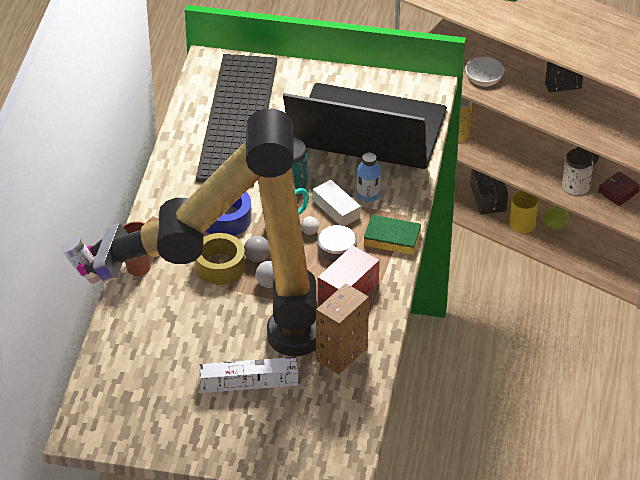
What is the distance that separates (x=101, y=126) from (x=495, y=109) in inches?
46.38

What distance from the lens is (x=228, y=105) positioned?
4.520 meters

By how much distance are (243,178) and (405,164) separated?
2.652 ft

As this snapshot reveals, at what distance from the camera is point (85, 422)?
12.721 feet

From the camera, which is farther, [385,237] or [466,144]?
[466,144]

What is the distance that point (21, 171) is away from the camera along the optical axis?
3.810 metres

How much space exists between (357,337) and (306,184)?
51.5 centimetres

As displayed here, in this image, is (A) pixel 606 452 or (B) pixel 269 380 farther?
(A) pixel 606 452

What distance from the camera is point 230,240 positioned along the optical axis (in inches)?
164.06

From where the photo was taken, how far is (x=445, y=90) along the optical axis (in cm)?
458.4

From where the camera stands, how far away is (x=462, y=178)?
18.291ft

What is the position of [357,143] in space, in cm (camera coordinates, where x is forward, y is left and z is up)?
(436.9, -8.3, 21.5)

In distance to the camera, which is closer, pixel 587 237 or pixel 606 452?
pixel 606 452

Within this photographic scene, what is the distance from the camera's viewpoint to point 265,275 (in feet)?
13.441

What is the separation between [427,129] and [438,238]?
591 mm

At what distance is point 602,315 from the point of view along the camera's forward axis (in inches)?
205.32

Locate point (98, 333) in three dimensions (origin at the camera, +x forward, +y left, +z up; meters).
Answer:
(4.044, 0.456, -0.193)
